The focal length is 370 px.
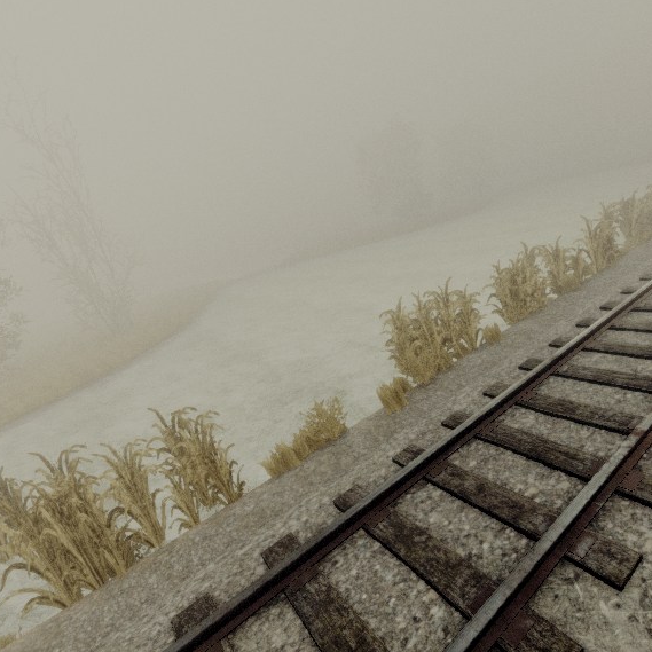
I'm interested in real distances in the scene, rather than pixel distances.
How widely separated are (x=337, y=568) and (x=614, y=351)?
216 inches

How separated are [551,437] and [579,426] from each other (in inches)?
15.3

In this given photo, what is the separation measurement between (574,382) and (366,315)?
1012cm

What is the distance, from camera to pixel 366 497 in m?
4.03

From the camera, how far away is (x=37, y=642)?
372 centimetres

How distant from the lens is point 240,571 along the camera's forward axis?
3.77 metres

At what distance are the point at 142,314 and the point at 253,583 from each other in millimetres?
31469

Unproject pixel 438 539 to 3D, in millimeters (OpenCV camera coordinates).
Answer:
(1111, 2120, 3578)

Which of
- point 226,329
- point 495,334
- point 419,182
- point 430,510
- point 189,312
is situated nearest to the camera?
point 430,510

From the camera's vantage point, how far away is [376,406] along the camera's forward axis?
8.19 m

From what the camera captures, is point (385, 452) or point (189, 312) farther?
point (189, 312)

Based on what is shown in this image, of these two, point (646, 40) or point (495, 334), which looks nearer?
point (495, 334)

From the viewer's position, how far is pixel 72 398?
1437 cm

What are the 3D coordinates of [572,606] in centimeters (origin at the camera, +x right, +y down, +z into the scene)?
(188, 215, 276)

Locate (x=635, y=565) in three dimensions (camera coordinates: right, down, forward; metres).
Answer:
(2.45, 1.90, 2.89)

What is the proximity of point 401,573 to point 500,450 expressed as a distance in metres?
2.04

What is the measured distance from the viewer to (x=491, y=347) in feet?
25.5

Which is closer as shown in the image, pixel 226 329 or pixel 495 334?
pixel 495 334

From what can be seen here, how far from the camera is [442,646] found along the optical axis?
2.70 m

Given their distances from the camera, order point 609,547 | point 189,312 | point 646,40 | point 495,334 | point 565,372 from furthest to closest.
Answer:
point 646,40 → point 189,312 → point 495,334 → point 565,372 → point 609,547

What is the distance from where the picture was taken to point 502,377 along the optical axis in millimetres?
6171
